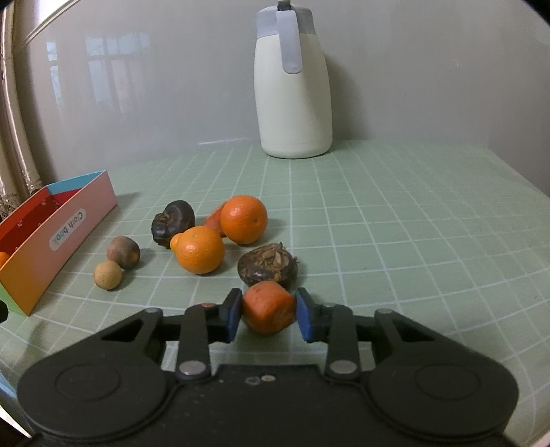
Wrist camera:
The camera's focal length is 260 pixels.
Would someone who claims the green gridded cover at pixel (440, 235) lies left of the image centre be mistaken?
Answer: yes
If rows were numbered upward starting from the bottom edge, which of the white jug or the reddish-orange fruit at pixel (243, 219) would be in a lower-numbered row?
Answer: the reddish-orange fruit
Which of the two gets the larger horizontal pixel coordinate, the white jug or the dark fruit at pixel (176, 219)?
Answer: the white jug
The dark fruit at pixel (176, 219) gets reached by a sideways scan starting at the image centre if the scan goes which way, left or right?
Answer: left
Using top-left origin pixel coordinates, which of the white jug or the reddish-orange fruit at pixel (243, 219) has the maximum vertical coordinate?
Answer: the reddish-orange fruit
